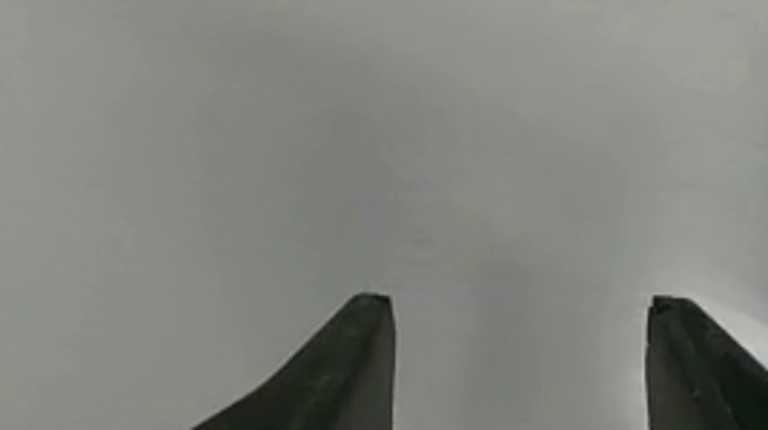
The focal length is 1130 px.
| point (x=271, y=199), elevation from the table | 0 centimetres |
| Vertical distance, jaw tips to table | 18 centimetres |
